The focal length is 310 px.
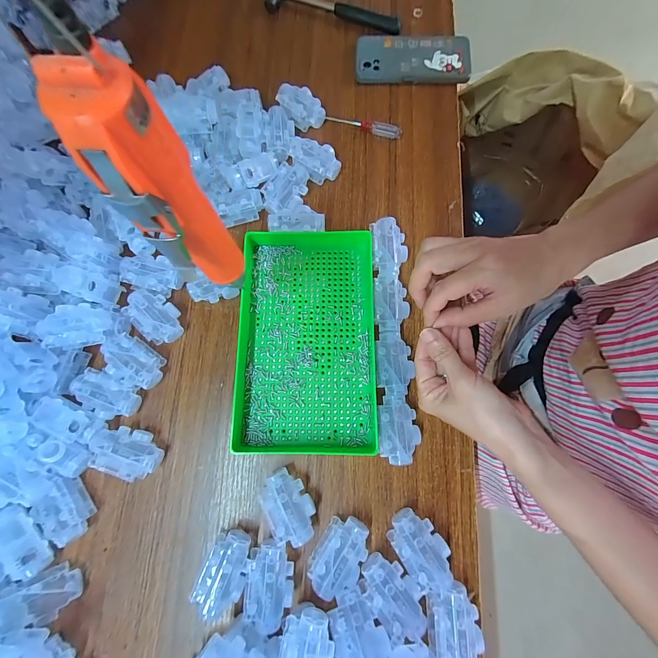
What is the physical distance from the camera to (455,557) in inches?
12.34

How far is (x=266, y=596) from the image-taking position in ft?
0.949

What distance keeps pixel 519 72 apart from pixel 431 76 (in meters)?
0.265

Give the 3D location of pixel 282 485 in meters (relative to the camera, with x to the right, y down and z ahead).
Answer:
(-0.047, 0.159, 0.310)

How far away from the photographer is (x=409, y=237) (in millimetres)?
390

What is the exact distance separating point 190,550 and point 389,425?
0.242 m

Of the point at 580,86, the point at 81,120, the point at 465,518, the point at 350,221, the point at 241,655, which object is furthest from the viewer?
the point at 580,86

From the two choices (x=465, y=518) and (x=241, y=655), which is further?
(x=465, y=518)

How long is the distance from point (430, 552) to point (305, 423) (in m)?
0.170

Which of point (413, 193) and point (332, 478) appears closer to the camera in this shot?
point (332, 478)

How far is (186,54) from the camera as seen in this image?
499 mm

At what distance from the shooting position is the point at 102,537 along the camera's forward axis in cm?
32.1

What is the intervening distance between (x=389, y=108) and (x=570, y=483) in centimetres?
48.6

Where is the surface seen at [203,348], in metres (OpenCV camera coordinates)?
(-0.151, 0.023, 0.367)

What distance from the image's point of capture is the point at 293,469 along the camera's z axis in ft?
1.112

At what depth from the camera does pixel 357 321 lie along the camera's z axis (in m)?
0.359

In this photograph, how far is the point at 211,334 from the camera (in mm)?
372

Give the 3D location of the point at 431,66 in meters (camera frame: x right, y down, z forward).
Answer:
(0.145, -0.372, 0.433)

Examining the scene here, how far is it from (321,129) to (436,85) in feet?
0.582

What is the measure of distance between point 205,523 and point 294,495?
0.102 m

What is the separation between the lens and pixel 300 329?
1.171ft

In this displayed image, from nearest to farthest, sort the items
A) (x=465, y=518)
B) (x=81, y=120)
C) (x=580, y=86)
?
1. (x=81, y=120)
2. (x=465, y=518)
3. (x=580, y=86)

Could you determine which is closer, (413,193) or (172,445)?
(172,445)
